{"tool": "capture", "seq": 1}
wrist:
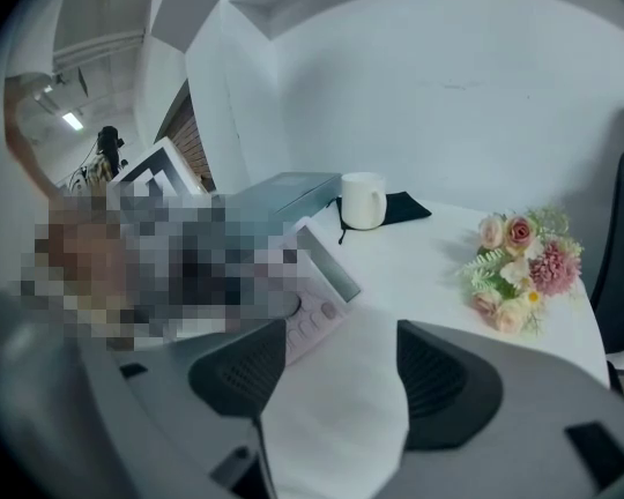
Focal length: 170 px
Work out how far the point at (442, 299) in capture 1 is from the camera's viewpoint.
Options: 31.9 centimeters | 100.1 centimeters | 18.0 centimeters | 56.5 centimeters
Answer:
18.0 centimeters
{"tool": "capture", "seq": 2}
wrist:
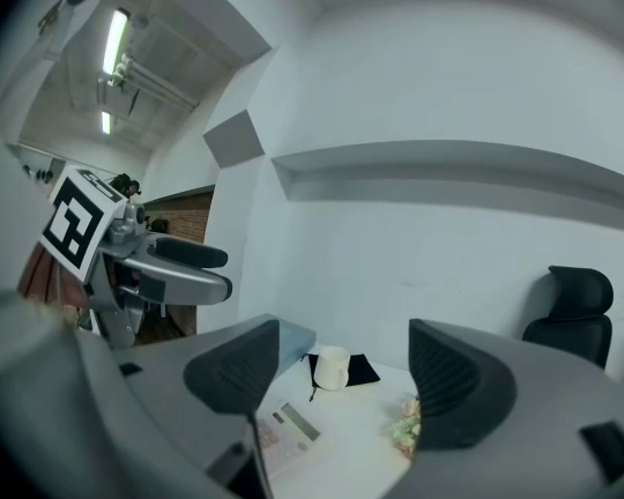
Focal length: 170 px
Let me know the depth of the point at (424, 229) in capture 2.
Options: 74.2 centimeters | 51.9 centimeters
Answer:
51.9 centimeters
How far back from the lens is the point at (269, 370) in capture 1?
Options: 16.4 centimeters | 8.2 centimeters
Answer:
8.2 centimeters
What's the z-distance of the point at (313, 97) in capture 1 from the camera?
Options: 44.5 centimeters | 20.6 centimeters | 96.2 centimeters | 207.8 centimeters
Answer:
44.5 centimeters
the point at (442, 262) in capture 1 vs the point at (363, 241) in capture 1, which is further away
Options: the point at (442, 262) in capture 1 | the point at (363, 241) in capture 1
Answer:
the point at (363, 241) in capture 1
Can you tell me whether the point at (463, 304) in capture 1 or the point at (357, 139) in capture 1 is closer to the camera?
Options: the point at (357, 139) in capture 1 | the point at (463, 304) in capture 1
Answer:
the point at (463, 304) in capture 1
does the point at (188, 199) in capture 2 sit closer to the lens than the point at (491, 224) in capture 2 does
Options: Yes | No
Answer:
No
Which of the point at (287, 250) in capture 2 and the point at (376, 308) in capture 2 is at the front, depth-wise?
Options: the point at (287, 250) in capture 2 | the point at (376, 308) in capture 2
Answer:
the point at (376, 308) in capture 2
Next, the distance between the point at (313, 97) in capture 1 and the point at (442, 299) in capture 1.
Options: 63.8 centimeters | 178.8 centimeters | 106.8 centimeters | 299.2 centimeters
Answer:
63.8 centimeters
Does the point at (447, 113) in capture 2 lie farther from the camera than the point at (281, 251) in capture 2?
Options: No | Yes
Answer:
No
